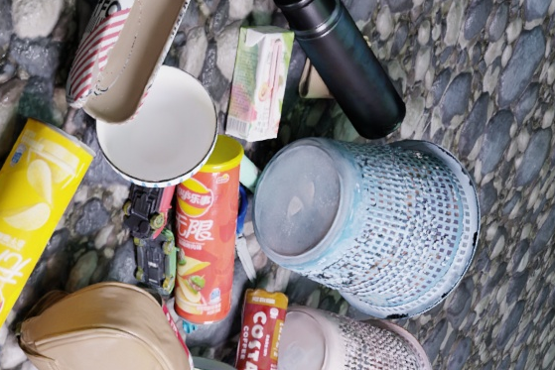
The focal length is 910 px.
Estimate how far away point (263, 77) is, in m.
0.990
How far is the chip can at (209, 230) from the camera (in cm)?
101.2
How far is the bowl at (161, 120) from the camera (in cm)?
88.4
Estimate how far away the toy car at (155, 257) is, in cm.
99.9
